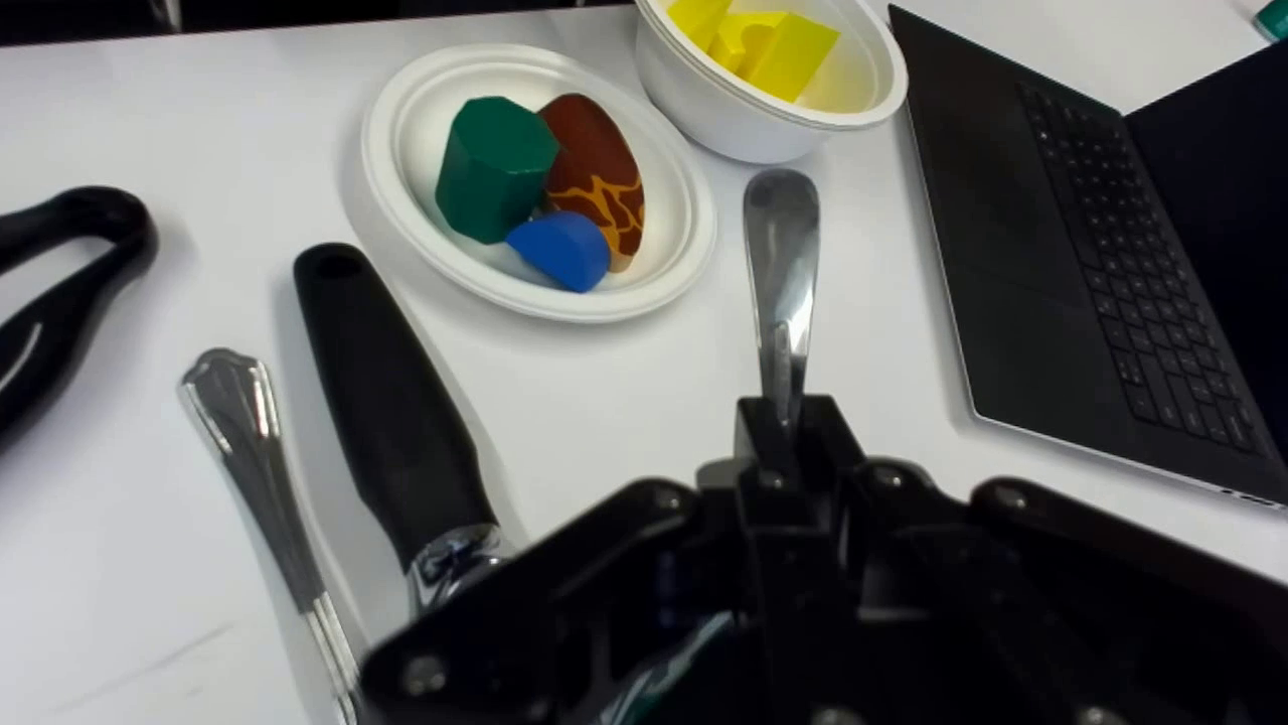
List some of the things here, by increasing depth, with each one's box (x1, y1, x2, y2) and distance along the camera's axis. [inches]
black tongs: [0, 187, 158, 450], 7.8 in
black handled utensil: [294, 244, 508, 608], 8.4 in
green block: [435, 97, 558, 244], 10.6 in
blue block: [506, 211, 610, 293], 11.0 in
white plate: [359, 44, 716, 323], 11.7 in
brown toy food: [538, 94, 645, 273], 12.8 in
yellow block: [737, 13, 839, 102], 15.1 in
yellow block: [707, 12, 788, 74], 15.2 in
white bowl: [636, 0, 908, 163], 15.5 in
black laptop: [890, 6, 1288, 509], 18.2 in

